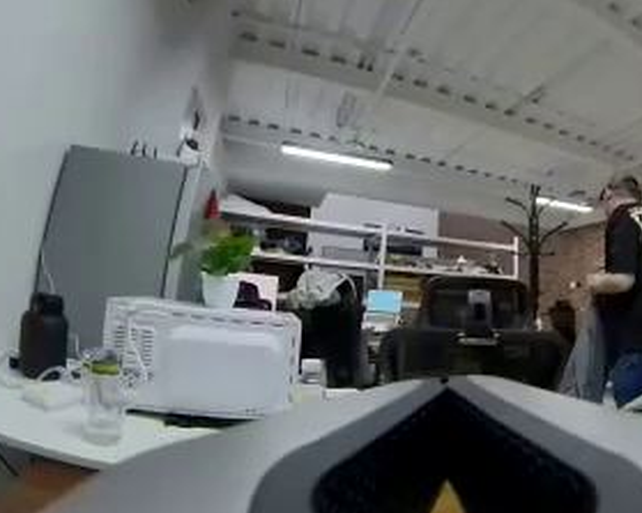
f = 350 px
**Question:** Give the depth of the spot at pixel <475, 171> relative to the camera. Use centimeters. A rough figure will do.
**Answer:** Somewhere near 408 cm.

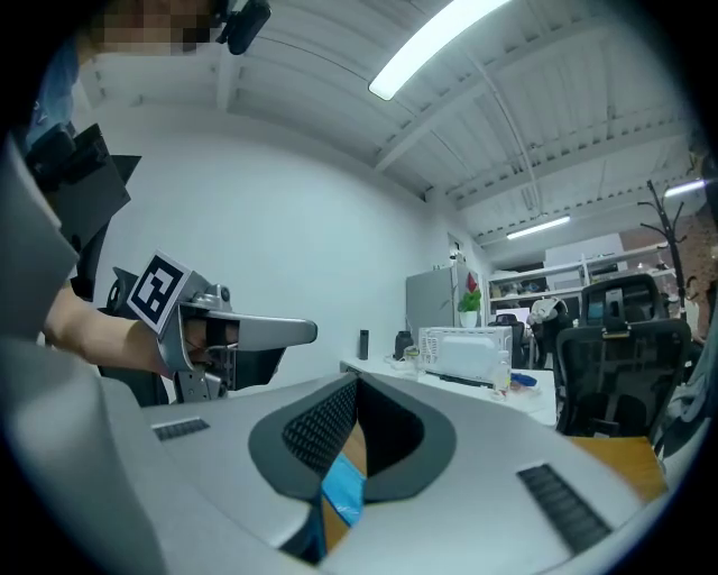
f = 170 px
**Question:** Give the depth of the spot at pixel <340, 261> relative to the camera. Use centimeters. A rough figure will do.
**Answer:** Somewhere near 131 cm.

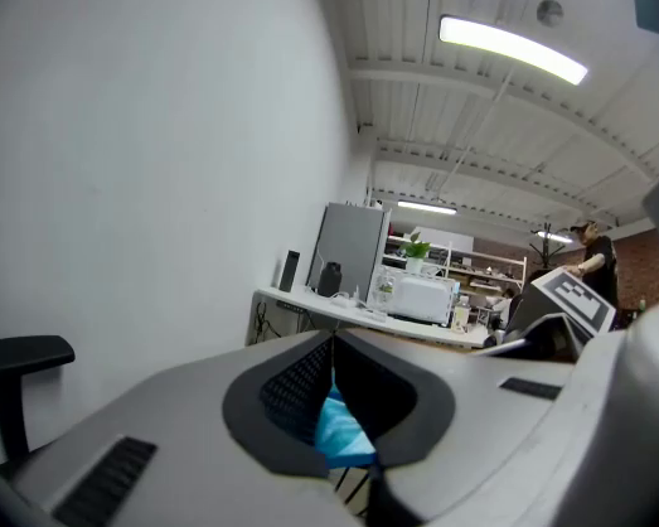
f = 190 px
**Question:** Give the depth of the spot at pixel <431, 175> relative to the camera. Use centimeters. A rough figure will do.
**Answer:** Somewhere near 286 cm.

